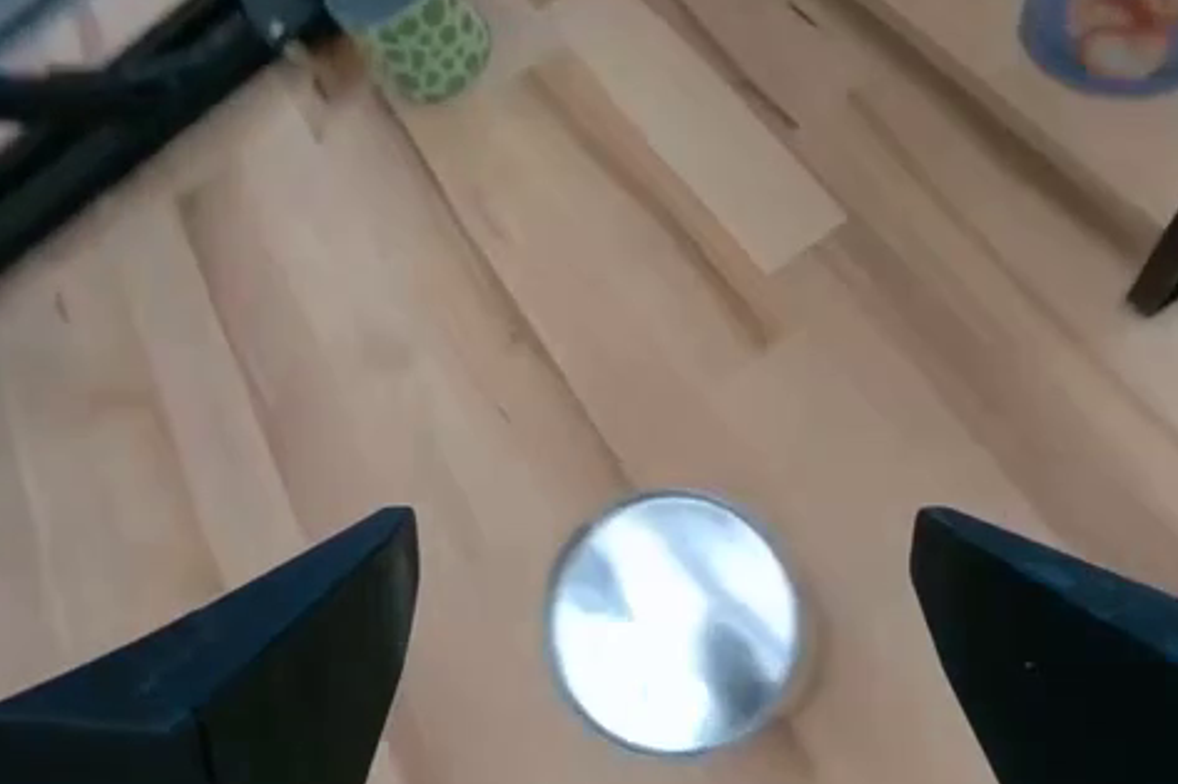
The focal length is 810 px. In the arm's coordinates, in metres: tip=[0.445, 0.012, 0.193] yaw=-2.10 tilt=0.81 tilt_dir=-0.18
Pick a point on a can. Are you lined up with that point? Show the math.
Can: pixel (673, 618)
Where the gripper would land if lowered straight down: (782, 623)
Error right in the picture ≈ -0.027 m
Error up in the picture ≈ 0.001 m
Picture right, in the arm's axes = (cos(yaw), sin(yaw)) = (cos(-2.10), sin(-2.10)) = (-0.505, -0.863)
Picture up, in the arm's axes = (-sin(yaw), cos(yaw)) = (0.863, -0.505)
Move = error right × picture right + error up × picture up = -0.027 × (-0.505, -0.863) + 0.001 × (0.863, -0.505) = (0.014, 0.023) m
Goal = tip + move = (0.445, 0.012) + (0.014, 0.023) = (0.459, 0.035) m
Distance to move = √(0.014² + 0.023²) = 0.027 m
Lined up (within 0.02 m)? 0.027 ≥ 0.02, so no
